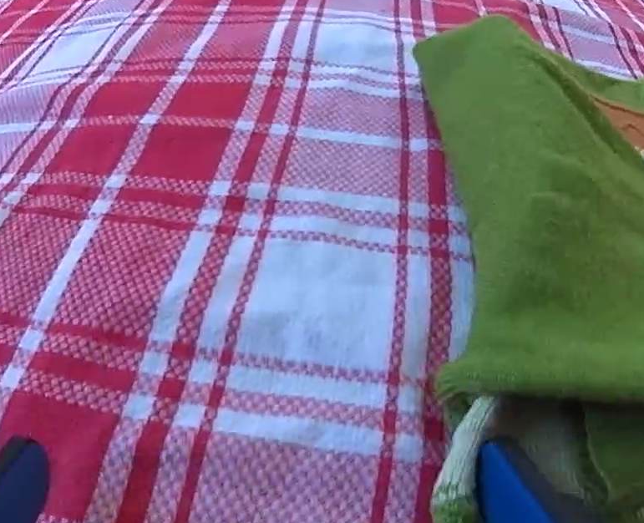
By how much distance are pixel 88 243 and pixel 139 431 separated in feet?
0.236

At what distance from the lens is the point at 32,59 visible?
256 mm

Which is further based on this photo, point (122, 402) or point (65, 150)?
point (65, 150)

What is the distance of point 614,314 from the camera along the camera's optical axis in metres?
0.121

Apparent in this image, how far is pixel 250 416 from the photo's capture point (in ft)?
0.402

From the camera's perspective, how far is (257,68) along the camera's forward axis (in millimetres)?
234

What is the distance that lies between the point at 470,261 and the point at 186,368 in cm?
9.4

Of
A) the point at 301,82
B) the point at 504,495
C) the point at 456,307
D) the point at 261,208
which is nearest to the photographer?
the point at 504,495

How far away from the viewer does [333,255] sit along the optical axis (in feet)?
0.521

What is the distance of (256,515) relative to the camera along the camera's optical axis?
0.347 feet

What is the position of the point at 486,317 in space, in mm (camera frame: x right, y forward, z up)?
(42, 124, -13)

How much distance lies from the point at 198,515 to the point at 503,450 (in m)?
0.070

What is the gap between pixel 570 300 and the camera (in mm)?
122

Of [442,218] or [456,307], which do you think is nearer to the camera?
[456,307]

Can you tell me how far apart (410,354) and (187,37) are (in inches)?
8.55

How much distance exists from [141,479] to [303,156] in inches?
5.06

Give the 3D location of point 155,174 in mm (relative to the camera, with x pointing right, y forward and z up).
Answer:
(-62, 183, 33)

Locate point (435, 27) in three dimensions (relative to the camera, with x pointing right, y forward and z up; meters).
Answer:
(0.070, 0.277, 0.139)

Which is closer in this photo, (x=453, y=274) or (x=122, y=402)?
(x=122, y=402)

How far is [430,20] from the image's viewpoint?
0.282 m

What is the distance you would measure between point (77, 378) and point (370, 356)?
0.264 feet

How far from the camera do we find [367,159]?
19.3cm

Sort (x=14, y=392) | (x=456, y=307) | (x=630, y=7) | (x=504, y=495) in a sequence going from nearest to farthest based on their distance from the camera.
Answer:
(x=504, y=495)
(x=14, y=392)
(x=456, y=307)
(x=630, y=7)
